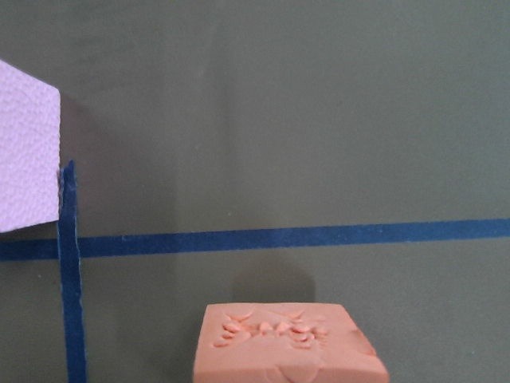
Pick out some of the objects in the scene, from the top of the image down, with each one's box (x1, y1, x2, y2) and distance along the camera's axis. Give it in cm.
1. purple foam block: [0, 61, 60, 232], 14.4 cm
2. blue tape strip: [57, 161, 87, 383], 17.5 cm
3. blue tape strip: [0, 219, 510, 261], 18.8 cm
4. orange block: [193, 303, 389, 383], 13.2 cm

